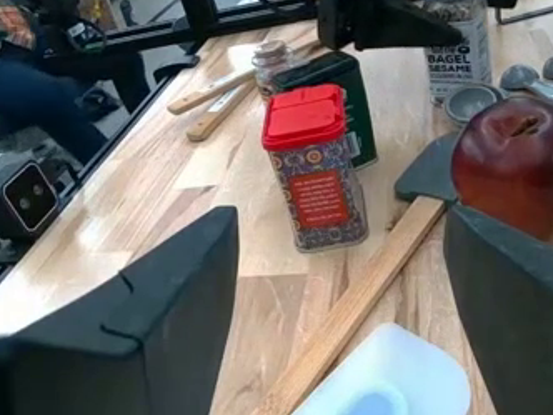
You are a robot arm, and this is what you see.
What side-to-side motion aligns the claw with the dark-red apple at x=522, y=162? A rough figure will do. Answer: 0.09m to the right or so.
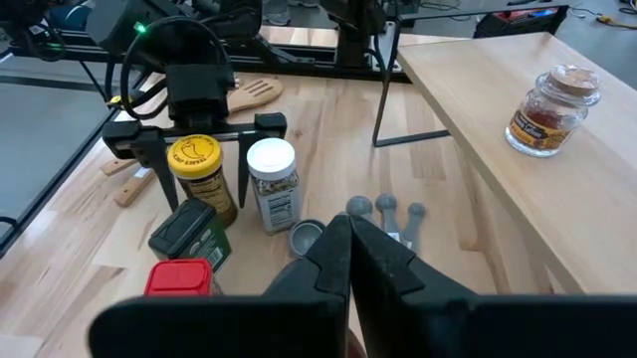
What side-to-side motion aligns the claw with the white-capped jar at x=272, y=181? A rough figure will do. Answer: 0.05m to the left or so.
